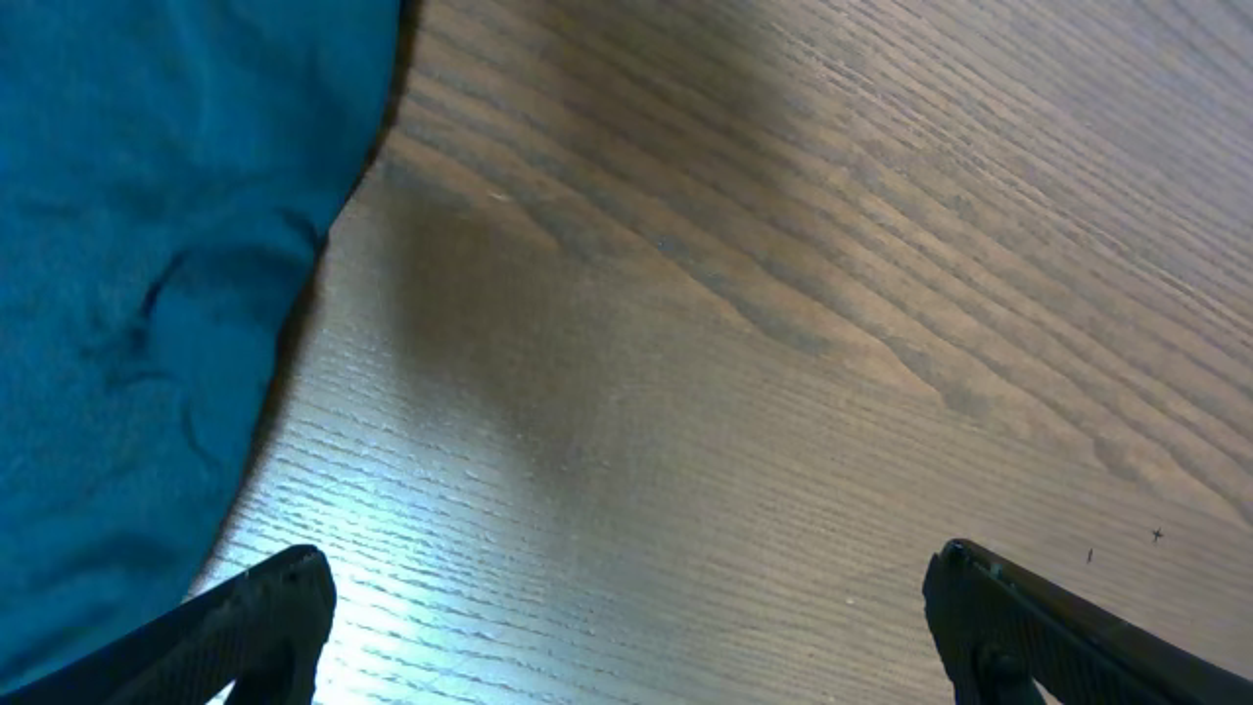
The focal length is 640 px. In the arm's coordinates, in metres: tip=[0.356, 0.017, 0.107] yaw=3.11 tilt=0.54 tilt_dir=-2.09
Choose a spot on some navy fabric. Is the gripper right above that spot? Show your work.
Navy fabric: pixel (136, 255)
Spot straight below the gripper: (529, 462)
Error right in the picture ≈ -0.100 m
Error up in the picture ≈ 0.058 m
Picture right, in the arm's axes = (cos(yaw), sin(yaw)) = (cos(3.11), sin(3.11)) = (-1.000, 0.032)
Picture up, in the arm's axes = (-sin(yaw), cos(yaw)) = (-0.032, -1.000)
Move = error right · picture right + error up · picture up = -0.100 · (-1.000, 0.032) + 0.058 · (-0.032, -1.000) = (0.098, -0.061) m
Goal = tip + move = (0.356, 0.017) + (0.098, -0.061) = (0.454, -0.044) m
Distance to move = √(0.098² + (-0.061)²) = 0.115 m
Lined up (within 0.02 m)? 0.115 ≥ 0.02, so no
